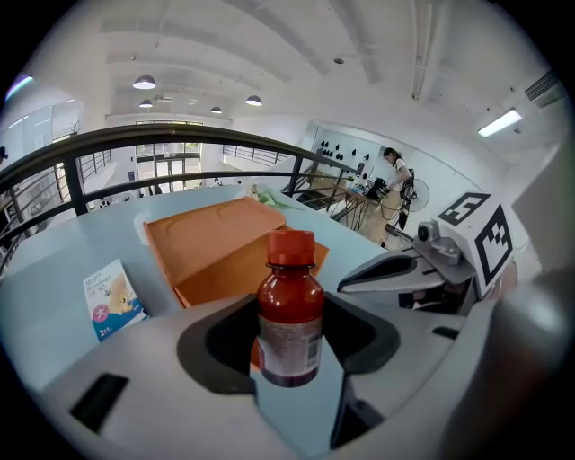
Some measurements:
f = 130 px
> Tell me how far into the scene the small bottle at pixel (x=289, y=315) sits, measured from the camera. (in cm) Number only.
6.7
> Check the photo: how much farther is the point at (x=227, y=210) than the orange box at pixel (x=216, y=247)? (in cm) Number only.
8.8
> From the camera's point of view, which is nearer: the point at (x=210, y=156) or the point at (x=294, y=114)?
point at (x=294, y=114)
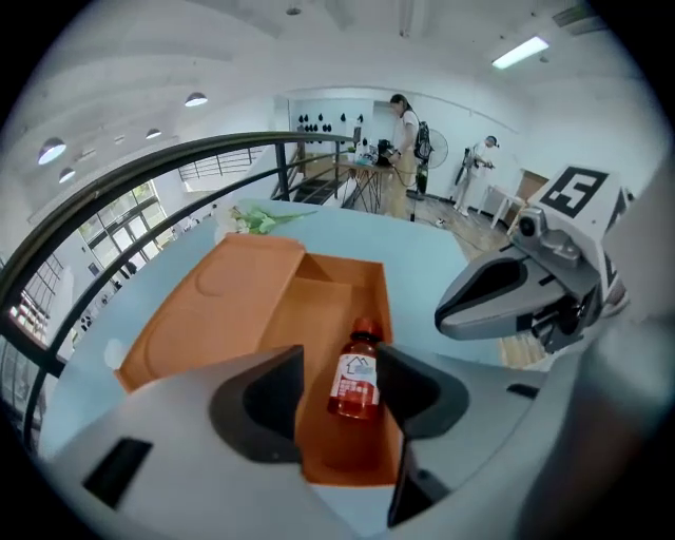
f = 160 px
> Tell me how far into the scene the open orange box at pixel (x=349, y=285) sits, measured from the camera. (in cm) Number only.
25.9
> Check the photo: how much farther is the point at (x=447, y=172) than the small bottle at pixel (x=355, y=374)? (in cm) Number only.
263.8
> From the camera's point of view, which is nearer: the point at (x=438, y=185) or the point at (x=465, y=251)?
point at (x=465, y=251)
